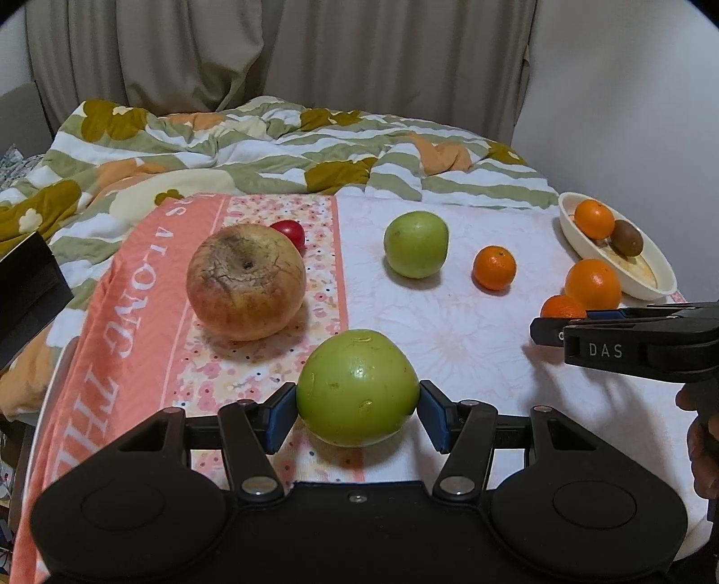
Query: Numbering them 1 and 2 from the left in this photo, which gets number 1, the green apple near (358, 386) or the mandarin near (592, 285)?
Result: the green apple
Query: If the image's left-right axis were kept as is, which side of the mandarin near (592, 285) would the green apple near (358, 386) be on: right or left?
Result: left
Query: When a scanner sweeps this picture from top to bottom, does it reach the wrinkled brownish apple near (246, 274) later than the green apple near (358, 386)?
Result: no
